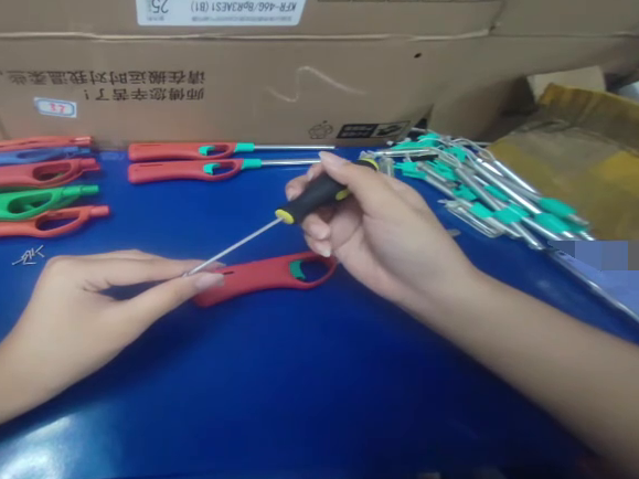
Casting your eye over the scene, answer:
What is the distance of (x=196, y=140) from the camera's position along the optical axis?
0.40 metres

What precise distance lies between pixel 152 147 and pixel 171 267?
26.1 cm

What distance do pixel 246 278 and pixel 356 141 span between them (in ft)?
1.03

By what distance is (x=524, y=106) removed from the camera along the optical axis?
54.1 centimetres

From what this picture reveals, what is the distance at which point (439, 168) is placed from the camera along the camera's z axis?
1.638 feet

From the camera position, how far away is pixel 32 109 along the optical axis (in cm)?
28.7

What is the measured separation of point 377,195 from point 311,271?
12.6 centimetres

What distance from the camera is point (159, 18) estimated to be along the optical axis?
0.821 ft

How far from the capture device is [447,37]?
1.247 feet

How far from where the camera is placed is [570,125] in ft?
1.51

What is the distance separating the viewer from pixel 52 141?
320 mm

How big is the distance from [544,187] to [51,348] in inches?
20.74

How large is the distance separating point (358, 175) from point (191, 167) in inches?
8.67

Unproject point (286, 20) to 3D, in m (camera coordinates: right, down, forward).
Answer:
(-0.022, -0.257, 0.297)

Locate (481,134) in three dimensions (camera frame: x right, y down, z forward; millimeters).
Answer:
(207, -192, 572)

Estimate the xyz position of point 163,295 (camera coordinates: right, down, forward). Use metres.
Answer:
(-0.084, 0.043, 0.190)

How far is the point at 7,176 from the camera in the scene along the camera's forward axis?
261 millimetres

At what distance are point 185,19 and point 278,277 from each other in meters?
0.30
